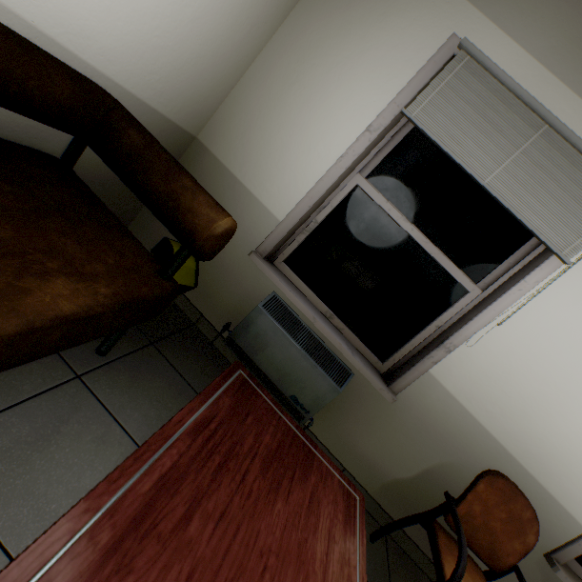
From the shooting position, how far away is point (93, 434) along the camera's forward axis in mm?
1223

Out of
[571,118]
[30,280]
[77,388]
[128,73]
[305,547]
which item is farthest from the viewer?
[571,118]

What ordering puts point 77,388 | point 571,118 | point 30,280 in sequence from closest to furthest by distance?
point 30,280, point 77,388, point 571,118

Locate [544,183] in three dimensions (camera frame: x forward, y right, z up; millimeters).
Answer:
(1688, 1393, 594)

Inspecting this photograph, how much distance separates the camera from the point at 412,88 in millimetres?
1778

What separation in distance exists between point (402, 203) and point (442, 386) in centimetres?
123

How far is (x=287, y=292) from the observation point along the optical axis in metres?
2.02

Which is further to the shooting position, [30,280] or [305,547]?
[305,547]

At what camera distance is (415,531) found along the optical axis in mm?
2155

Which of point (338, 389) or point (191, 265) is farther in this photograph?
point (338, 389)

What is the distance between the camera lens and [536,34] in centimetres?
164

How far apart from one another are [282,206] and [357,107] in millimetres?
758

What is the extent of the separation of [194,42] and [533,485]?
128 inches

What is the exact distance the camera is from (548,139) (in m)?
1.66

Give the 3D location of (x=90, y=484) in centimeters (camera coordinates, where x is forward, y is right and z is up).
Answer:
(110, -72, -69)

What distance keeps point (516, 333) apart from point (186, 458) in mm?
1943

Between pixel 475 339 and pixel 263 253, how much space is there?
1.46 meters

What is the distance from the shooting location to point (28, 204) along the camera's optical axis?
3.47ft

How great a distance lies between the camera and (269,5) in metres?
1.72

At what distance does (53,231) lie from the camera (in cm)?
105

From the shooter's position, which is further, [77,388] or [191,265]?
[191,265]

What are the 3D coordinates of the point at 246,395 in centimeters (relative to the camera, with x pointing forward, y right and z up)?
(122, -18, -42)

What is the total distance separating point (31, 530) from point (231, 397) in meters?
0.68
